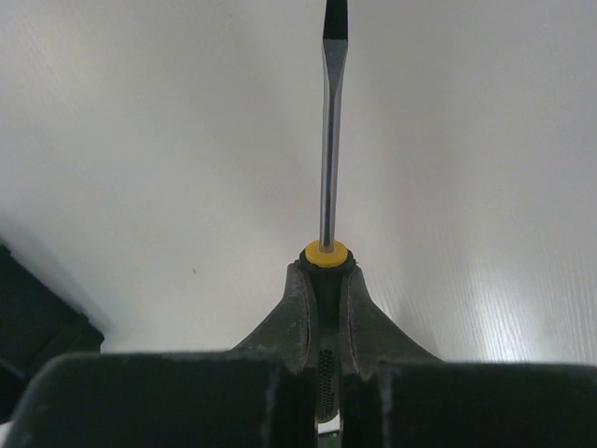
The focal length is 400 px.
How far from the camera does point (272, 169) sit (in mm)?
319

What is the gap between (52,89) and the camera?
310mm

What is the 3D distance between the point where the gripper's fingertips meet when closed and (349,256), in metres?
0.015

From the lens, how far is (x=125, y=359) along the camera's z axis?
0.116ft

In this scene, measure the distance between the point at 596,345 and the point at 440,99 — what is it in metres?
0.293

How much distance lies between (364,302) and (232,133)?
0.773 feet

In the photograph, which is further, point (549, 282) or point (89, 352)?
point (89, 352)

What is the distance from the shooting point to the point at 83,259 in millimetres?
386

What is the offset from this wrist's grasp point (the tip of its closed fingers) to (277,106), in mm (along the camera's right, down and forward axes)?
(-27, -102, 146)

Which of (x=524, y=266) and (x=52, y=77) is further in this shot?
(x=524, y=266)

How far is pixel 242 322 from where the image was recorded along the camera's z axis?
403mm

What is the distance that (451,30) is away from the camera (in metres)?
0.256

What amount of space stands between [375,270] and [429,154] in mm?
113

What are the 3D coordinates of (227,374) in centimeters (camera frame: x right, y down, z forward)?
(-0.6, 1.2, 3.4)

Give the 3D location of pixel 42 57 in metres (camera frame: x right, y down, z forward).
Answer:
(-0.181, -0.118, 0.300)

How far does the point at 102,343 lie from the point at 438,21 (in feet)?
1.359

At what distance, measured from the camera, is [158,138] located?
31.9cm

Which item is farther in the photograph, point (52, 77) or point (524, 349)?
point (524, 349)

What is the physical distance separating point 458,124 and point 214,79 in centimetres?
17.9

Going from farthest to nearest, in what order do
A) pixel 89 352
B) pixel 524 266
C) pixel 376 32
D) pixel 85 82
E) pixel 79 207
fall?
pixel 89 352
pixel 79 207
pixel 524 266
pixel 85 82
pixel 376 32

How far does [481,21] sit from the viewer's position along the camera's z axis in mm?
251

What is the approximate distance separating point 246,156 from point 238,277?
119mm

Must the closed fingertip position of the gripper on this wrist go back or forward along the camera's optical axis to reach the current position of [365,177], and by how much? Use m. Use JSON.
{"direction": "forward", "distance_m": 0.163}

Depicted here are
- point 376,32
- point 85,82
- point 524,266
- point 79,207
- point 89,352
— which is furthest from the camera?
point 89,352

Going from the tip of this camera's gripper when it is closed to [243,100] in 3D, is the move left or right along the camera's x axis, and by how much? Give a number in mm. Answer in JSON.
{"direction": "left", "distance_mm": 51}

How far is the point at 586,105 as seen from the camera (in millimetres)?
265

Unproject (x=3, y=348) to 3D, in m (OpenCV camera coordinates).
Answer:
(-0.228, 0.097, 0.331)
